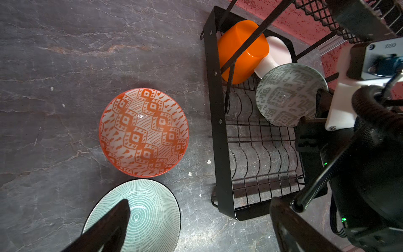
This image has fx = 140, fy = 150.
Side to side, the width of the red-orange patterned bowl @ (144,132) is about 117 millimeters.
